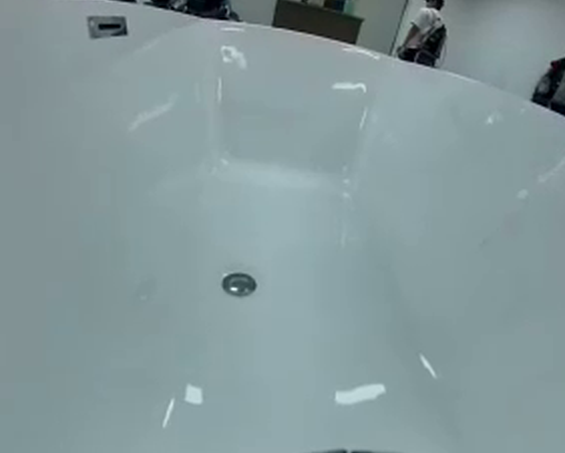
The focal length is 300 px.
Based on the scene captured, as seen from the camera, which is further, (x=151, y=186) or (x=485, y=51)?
(x=485, y=51)

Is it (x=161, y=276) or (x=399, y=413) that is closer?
(x=399, y=413)

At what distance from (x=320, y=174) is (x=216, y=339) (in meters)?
0.75

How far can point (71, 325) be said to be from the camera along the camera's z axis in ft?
1.54

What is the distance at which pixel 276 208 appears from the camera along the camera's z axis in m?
0.89

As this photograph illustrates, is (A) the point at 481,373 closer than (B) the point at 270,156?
Yes

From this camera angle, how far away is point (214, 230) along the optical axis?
76.9 cm

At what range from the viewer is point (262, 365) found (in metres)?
0.47

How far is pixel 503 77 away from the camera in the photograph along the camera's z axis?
357.6cm

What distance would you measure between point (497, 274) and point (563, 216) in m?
0.14

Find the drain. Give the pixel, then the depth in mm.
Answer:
[238, 282], 627 mm

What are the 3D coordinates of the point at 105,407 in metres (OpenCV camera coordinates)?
(-0.270, 0.244, 0.373)

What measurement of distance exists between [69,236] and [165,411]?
0.41 metres

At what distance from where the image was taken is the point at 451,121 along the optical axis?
641 mm

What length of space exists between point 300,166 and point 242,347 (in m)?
0.75

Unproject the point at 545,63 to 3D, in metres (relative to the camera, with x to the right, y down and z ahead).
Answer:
(3.161, -2.330, 2.949)

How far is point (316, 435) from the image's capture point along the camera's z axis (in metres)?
0.37

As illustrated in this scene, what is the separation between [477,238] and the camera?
0.47 m
